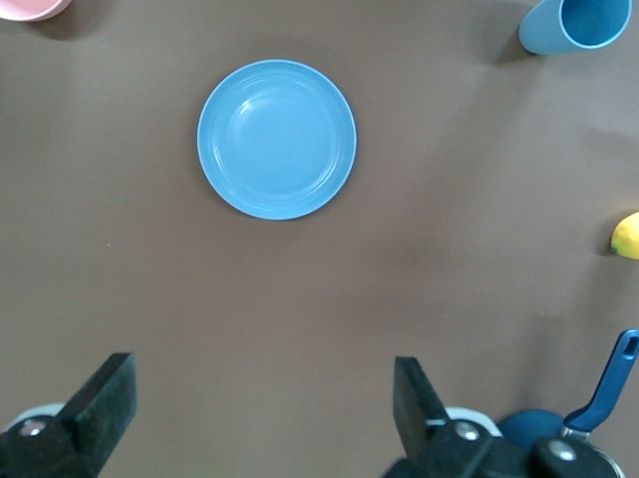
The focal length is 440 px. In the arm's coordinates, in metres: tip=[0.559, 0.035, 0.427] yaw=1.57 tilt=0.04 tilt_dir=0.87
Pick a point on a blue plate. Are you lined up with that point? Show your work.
Blue plate: at (276, 124)
Going straight down, the gripper lands at: (276, 207)
Error right in the image ≈ 0.002 m
Error up in the image ≈ 0.106 m
Image right, in the arm's axes = (cos(yaw), sin(yaw)) = (cos(1.57), sin(1.57)) = (0.001, 1.000)
Image up, in the arm's axes = (-sin(yaw), cos(yaw)) = (-1.000, 0.001)
Move = error right × image right + error up × image up = 0.002 × (0.001, 1.000) + 0.106 × (-1.000, 0.001) = (-0.106, 0.002) m
Target = tip + move = (0.559, 0.035) + (-0.106, 0.002) = (0.453, 0.037) m
Distance to move = √((-0.106)² + 0.002²) = 0.106 m
Lined up (within 0.02 m)? 0.106 ≥ 0.02, so no
